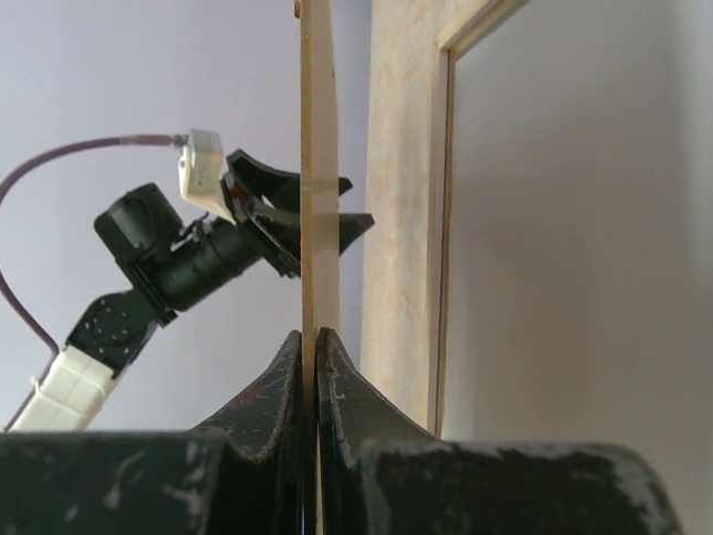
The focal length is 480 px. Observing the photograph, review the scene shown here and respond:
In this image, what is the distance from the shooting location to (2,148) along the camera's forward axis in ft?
2.178

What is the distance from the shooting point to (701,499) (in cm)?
19.4

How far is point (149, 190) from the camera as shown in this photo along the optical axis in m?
0.437

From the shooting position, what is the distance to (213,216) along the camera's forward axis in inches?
17.52

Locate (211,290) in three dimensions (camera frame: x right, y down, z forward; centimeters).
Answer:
(-13.8, 2.2, 44.9)

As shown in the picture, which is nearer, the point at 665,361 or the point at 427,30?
the point at 665,361

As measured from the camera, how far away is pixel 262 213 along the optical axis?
39.2cm

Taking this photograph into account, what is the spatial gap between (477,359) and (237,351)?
483mm

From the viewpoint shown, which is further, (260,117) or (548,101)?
(260,117)

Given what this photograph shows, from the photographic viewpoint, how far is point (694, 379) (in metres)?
0.198

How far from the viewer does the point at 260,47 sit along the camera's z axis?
73.0 cm

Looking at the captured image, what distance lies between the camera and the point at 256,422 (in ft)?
0.253

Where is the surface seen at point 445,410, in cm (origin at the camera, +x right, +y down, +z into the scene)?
(7.9, 12.8, 43.6)

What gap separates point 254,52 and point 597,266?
643 millimetres

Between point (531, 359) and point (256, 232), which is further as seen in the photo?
point (256, 232)

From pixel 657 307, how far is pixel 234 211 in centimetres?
31.3

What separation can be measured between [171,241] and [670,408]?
38.6 cm
